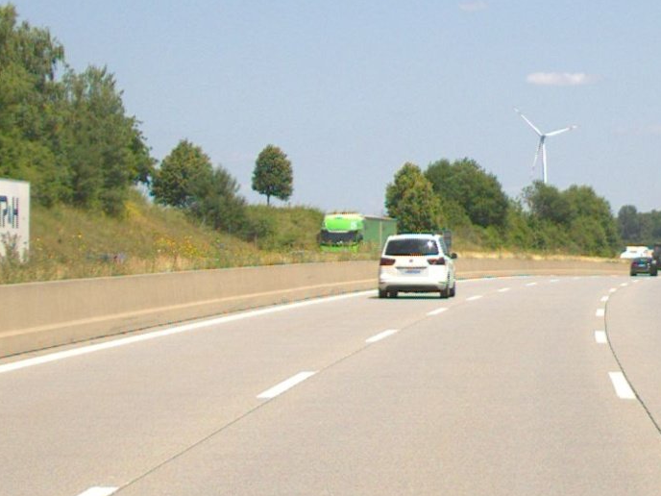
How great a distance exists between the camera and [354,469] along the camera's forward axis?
21.4 m

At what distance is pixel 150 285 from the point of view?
178 ft

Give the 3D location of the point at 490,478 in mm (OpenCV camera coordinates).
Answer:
(999, 1426, 20527)

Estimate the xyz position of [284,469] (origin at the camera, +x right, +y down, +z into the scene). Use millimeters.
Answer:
(-297, 1425, 21360)

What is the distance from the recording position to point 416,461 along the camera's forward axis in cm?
2229

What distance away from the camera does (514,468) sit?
21501 mm

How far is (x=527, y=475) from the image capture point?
69.0 ft

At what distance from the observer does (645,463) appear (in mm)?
22111

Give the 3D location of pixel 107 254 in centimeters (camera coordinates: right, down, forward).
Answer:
(-366, 10, 5425)

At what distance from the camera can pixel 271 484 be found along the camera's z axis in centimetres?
2008

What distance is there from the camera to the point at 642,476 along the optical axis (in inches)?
824

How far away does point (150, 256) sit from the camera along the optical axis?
187 feet
